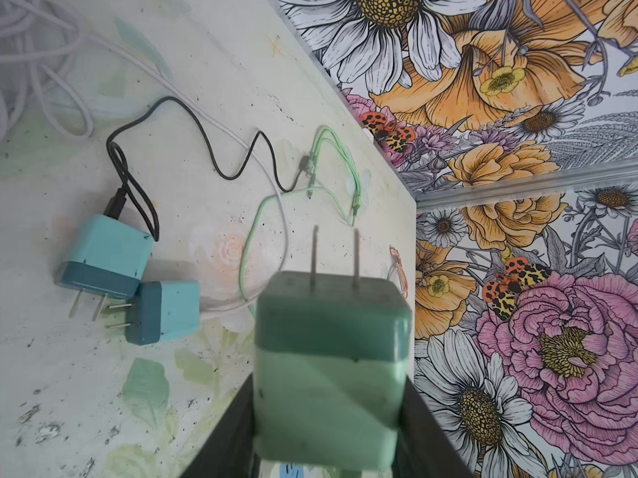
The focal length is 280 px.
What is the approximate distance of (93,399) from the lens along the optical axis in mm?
197

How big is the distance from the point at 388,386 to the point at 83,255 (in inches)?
7.63

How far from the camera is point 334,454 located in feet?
0.249

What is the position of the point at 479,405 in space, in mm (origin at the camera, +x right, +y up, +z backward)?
(373, -359, -649)

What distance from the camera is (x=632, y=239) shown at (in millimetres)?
574

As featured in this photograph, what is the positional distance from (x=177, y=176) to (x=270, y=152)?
12.7 centimetres

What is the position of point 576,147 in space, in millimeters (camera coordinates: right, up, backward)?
(560, 187, -583)

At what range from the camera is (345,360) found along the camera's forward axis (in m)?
0.072

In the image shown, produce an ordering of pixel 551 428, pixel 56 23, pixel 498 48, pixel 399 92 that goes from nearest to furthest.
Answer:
pixel 56 23 < pixel 498 48 < pixel 399 92 < pixel 551 428

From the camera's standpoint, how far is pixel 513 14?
378 mm

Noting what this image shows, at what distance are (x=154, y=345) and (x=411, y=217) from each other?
0.669 metres

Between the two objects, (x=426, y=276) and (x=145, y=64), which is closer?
(x=145, y=64)

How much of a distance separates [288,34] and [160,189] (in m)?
0.299

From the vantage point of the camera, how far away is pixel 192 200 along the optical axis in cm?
26.4

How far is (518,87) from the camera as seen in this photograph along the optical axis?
0.477m

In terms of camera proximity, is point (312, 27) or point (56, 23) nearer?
point (56, 23)

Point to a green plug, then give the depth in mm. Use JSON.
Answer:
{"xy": [328, 354], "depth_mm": 72}

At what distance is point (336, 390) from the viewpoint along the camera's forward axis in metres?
0.073
